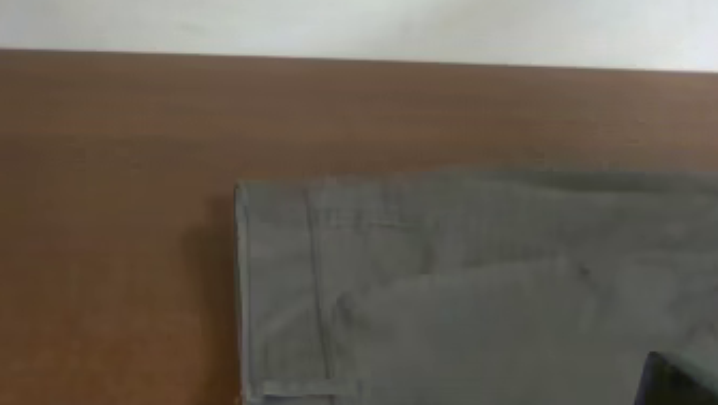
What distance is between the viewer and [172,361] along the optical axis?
0.32 meters

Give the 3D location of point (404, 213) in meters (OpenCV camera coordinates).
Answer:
(0.027, 0.006, 0.430)

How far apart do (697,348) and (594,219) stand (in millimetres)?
104

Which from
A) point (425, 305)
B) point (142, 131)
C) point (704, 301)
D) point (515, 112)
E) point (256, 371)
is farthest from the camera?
point (515, 112)

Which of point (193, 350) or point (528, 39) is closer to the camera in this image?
point (193, 350)

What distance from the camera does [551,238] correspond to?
427 millimetres

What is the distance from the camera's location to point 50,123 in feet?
1.60

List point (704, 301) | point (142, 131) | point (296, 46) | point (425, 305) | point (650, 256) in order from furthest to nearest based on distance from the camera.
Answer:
point (296, 46) → point (142, 131) → point (650, 256) → point (704, 301) → point (425, 305)

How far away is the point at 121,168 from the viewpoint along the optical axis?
44.8 centimetres

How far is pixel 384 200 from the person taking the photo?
44.0 cm

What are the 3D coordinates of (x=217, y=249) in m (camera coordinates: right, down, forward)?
(-0.081, 0.026, 0.393)

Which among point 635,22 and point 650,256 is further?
point 635,22

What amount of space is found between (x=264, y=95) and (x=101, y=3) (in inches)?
6.52

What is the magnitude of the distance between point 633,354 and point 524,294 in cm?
5.9

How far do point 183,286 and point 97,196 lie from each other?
101mm

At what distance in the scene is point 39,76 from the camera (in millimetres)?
545

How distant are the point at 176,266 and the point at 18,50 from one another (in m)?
0.33

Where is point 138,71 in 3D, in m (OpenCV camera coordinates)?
(-0.186, -0.110, 0.566)

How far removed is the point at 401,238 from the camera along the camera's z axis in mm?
412

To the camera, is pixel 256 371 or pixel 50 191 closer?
pixel 256 371

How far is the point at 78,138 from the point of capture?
18.58 inches

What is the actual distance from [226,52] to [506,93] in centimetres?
24.8

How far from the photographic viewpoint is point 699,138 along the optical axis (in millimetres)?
565
